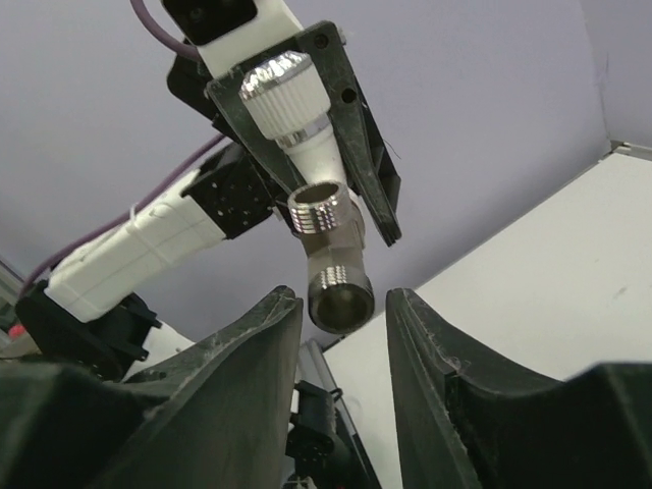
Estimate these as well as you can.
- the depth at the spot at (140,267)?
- 16.2in
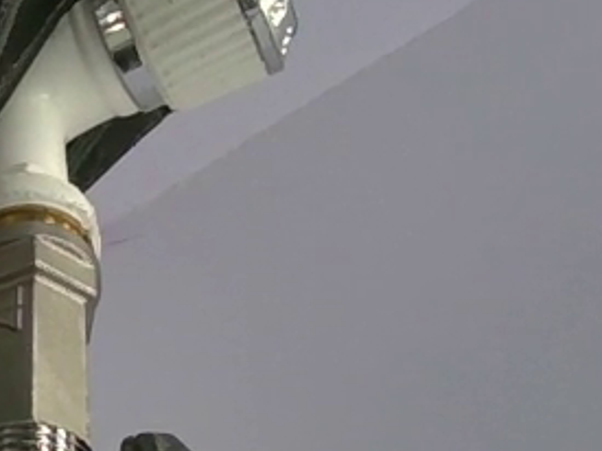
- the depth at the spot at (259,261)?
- 35.7in
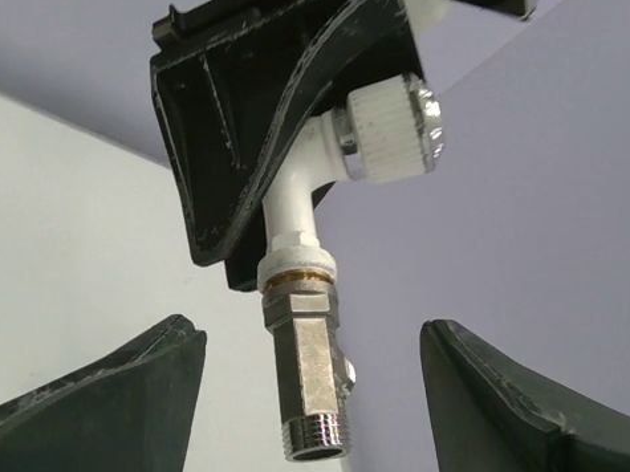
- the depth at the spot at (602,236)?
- 27.4in
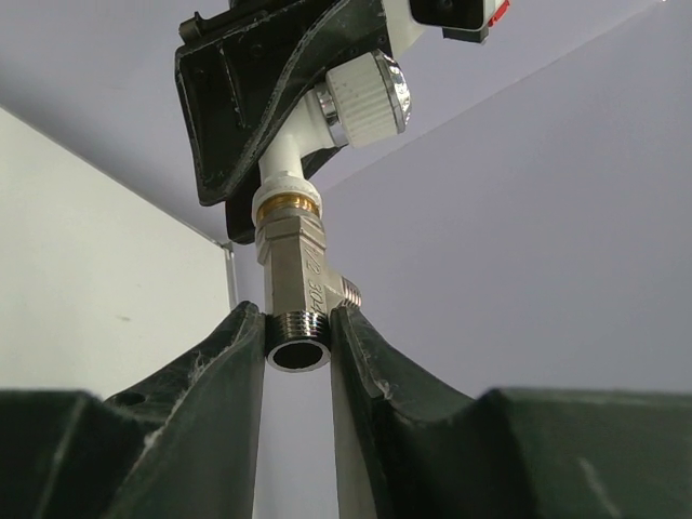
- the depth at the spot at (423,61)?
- 31.3in
